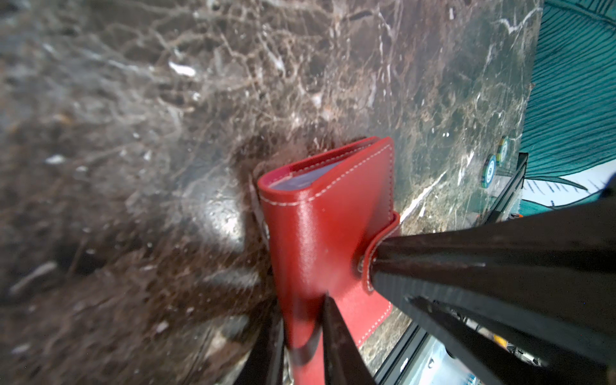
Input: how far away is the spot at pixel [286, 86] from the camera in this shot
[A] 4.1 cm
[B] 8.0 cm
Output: B
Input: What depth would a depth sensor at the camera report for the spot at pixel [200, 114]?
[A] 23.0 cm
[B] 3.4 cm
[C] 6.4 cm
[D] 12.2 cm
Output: C
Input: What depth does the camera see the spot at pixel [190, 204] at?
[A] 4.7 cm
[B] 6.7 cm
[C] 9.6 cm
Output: B
